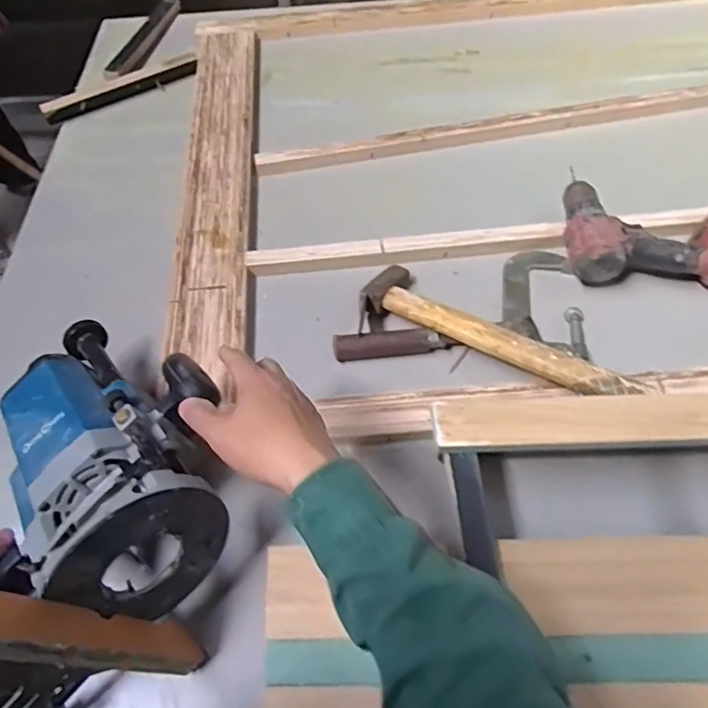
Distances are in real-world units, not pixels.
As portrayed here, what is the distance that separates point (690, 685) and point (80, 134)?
1.043 m

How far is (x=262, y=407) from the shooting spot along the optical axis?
382 mm

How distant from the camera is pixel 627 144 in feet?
2.818

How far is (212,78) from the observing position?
0.918 metres

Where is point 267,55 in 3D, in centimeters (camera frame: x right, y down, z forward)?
(-15.9, -54.7, 97.8)

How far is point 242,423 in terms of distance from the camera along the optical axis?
0.378 meters

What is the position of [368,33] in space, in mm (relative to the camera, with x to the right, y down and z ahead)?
(26, -595, 1005)

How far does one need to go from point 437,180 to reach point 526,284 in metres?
0.197

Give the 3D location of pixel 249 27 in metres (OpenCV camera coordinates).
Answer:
(-0.195, -0.611, 0.996)

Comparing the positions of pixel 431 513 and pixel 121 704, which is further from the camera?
pixel 431 513

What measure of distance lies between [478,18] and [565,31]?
15.4 cm

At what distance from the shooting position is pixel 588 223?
70.4 cm

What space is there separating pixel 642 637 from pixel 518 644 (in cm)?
22.4

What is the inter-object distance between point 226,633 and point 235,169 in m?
0.615

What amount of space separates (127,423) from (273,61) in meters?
0.772

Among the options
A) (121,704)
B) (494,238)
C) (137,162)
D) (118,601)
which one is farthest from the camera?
(137,162)

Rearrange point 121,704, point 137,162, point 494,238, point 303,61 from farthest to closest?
point 303,61 > point 137,162 > point 494,238 > point 121,704

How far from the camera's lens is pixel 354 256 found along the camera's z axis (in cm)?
74.9

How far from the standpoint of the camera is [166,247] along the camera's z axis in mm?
825

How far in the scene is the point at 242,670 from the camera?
0.526 meters

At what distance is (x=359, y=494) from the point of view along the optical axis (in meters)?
0.342

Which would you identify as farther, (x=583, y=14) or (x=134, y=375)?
(x=583, y=14)

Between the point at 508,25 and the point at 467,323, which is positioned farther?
the point at 508,25
